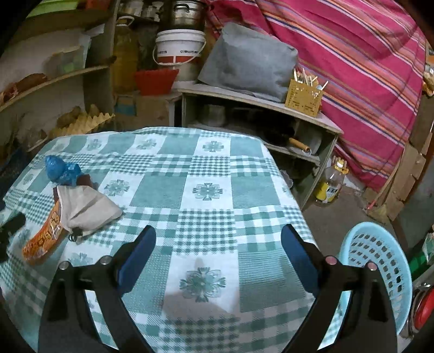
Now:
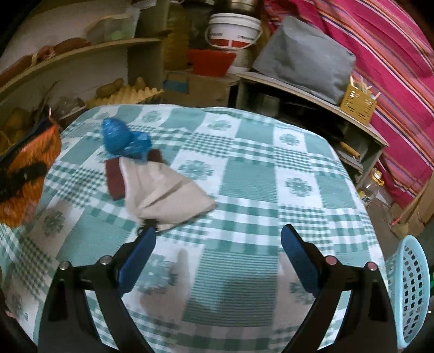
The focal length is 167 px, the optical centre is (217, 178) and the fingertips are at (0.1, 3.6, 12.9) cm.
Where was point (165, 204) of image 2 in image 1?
[84, 215]
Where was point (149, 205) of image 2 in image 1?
[74, 217]
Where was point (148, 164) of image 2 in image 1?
[76, 188]
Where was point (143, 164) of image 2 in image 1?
[72, 188]
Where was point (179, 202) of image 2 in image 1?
[94, 213]
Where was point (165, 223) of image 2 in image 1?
[86, 230]
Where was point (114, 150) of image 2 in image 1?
[54, 180]
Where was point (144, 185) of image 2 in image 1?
[72, 203]
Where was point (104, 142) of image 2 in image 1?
[47, 174]
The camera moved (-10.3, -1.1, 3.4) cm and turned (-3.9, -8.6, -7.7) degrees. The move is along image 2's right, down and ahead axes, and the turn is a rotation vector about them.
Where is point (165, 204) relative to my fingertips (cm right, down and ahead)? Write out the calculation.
Same point in image 1: (84, 215)
Lens distortion: too large to triangulate
Depth by eye ≈ 16.2 cm
Right of the camera ≈ -5.2 cm
Down from the camera ≈ 2.6 cm
Offset = (right, down, depth) - fingertips = (-5.2, 2.6, 16.2) - (0.1, 3.6, 12.9) = (-5.3, -1.0, 3.3) cm
Is that point where the fingertips would close? no
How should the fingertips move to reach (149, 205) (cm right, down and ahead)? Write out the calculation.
Same point in image 1: (74, 217)
Lens distortion: too large to triangulate
Depth by eye ≈ 15.4 cm
Right of the camera ≈ -6.7 cm
Down from the camera ≈ 2.7 cm
Offset = (right, down, depth) - fingertips = (-6.7, 2.7, 15.4) - (0.1, 3.6, 12.9) = (-6.8, -0.9, 2.5) cm
Is that point where the fingertips would close? no
